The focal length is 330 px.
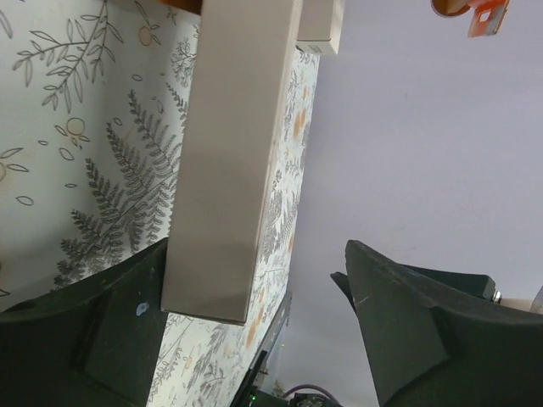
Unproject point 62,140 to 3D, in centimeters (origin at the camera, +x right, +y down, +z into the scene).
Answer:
(-7.2, -2.4, 11.7)

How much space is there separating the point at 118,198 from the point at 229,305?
2.84 inches

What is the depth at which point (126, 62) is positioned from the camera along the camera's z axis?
0.14 metres

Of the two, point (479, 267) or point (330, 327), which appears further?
point (330, 327)

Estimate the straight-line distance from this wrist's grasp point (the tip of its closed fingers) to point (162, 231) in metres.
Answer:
0.07

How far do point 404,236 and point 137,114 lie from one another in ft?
1.96

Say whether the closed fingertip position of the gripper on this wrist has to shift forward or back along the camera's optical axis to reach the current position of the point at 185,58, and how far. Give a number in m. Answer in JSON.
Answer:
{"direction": "forward", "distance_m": 0.032}

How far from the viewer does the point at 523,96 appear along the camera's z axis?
525 millimetres

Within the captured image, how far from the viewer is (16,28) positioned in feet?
0.32

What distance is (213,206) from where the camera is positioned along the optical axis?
0.12 metres

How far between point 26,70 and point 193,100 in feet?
0.17

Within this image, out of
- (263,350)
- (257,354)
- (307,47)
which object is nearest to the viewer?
(307,47)

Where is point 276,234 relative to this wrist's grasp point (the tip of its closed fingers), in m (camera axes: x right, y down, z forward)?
(0.018, 0.023, 0.345)

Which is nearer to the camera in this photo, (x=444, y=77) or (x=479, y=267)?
(x=444, y=77)

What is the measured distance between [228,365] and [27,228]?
0.33 m

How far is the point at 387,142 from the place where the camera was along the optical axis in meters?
0.60

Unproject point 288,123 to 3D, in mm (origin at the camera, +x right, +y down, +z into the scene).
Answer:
(31, -109, 435)

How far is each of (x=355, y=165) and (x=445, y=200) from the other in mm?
171

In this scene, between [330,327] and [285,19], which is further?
[330,327]

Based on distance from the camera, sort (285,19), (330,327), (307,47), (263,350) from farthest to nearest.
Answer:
(330,327) → (263,350) → (307,47) → (285,19)

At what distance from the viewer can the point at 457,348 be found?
0.215 feet

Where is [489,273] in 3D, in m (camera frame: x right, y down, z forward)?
(0.417, 0.124, 0.612)

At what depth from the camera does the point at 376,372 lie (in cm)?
11.3

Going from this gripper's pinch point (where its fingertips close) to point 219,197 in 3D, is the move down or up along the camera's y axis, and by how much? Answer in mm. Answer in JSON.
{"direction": "up", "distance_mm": 21}

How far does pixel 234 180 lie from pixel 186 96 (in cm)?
9.2

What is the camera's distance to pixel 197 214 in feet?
0.41

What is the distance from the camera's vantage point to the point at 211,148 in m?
0.12
